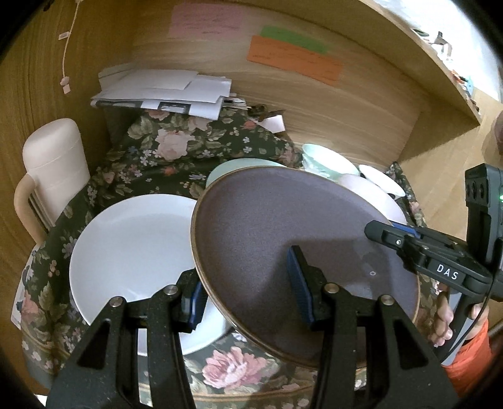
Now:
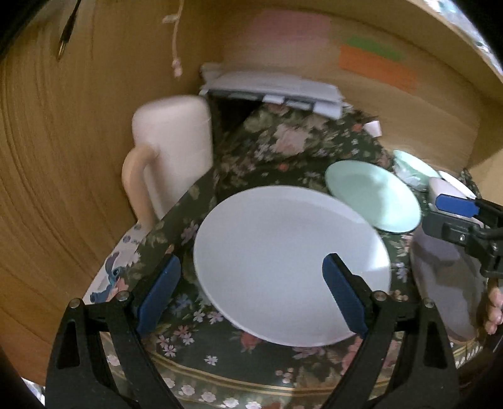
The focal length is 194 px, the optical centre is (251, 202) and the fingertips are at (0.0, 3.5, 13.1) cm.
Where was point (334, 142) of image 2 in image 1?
[221, 142]
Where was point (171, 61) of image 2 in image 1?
[61, 79]
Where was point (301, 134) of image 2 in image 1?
[183, 137]
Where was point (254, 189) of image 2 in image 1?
[126, 199]
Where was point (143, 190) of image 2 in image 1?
[33, 215]
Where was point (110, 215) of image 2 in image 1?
[19, 235]
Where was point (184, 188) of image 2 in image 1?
[63, 208]
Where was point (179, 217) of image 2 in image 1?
[57, 236]
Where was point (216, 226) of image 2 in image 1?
[90, 241]
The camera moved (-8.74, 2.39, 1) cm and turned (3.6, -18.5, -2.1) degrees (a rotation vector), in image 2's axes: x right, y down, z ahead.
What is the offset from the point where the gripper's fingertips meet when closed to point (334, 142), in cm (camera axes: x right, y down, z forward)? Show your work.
In image 1: (221, 142)
Lens distortion: too large to triangulate
Estimated depth ≈ 29.5 cm
Right of the camera ≈ 14.2 cm
Down from the camera ≈ -10.1 cm
From the fingertips = (right, down, depth) - fingertips = (14.2, -10.1, 29.5) - (0.0, 3.5, 13.1) = (14.2, -13.6, 16.4) cm
Between the fingers? no
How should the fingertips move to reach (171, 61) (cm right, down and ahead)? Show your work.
In image 1: (61, 79)
Lens distortion: too large to triangulate
Estimated depth ≈ 18.3 cm
Right of the camera ≈ -10.1 cm
Down from the camera ≈ -18.0 cm
From the fingertips = (right, down, depth) - fingertips = (-10.1, -18.0, 18.3) - (0.0, 3.5, 13.1) = (-10.1, -21.5, 5.2) cm
Between the fingers? no
